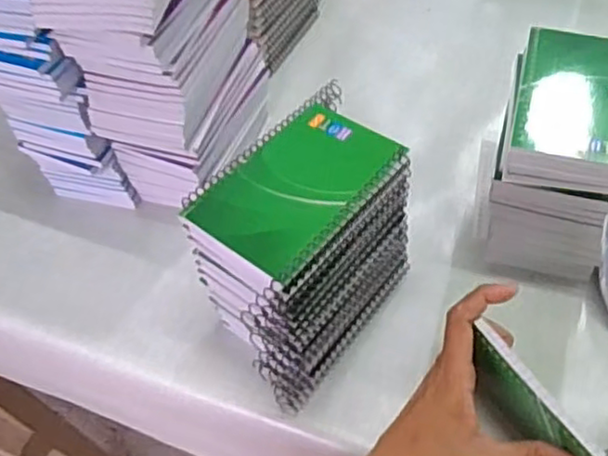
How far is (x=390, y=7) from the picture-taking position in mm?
758

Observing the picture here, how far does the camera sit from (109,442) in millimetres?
1244

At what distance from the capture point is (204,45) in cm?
49.6

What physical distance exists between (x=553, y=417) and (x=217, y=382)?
23.2 cm

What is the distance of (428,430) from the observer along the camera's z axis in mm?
407

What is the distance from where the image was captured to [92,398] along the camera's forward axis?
527 mm

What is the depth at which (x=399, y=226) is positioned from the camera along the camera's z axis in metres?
0.488

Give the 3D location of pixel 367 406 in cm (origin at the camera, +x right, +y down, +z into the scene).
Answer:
(4.5, 12.5, 47.6)

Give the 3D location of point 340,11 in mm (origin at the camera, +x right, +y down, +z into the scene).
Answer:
(42, -248, 753)

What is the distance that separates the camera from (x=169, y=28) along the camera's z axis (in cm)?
45.4

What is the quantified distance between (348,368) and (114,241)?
9.14 inches

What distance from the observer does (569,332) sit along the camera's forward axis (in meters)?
0.497

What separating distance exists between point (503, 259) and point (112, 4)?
0.338m

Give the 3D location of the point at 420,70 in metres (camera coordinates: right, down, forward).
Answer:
(0.123, -0.167, 0.695)

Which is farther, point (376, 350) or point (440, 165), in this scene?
point (440, 165)

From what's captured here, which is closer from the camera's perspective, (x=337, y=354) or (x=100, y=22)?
(x=100, y=22)

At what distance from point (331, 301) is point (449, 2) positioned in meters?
0.461

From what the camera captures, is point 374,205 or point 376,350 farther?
point 376,350

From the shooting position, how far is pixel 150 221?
0.592m

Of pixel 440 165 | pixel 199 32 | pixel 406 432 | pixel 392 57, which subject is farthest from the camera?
pixel 392 57

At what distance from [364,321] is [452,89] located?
29.0 centimetres

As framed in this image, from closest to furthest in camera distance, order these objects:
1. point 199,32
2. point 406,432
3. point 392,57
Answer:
point 406,432, point 199,32, point 392,57

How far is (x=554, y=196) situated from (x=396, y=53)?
31.4cm
